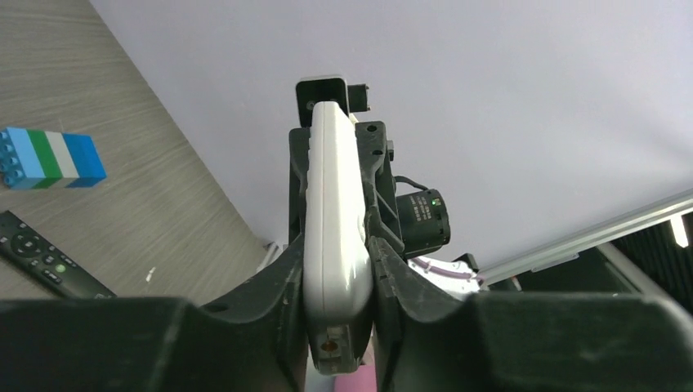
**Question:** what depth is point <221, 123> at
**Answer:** ~73.4 cm

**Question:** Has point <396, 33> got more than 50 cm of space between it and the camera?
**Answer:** yes

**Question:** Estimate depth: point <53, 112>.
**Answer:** ~48.7 cm

